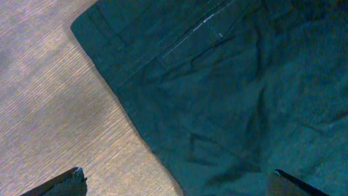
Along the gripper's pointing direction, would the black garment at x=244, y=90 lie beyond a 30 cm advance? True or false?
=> false
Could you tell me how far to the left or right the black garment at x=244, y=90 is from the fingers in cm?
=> right by 8.1 cm
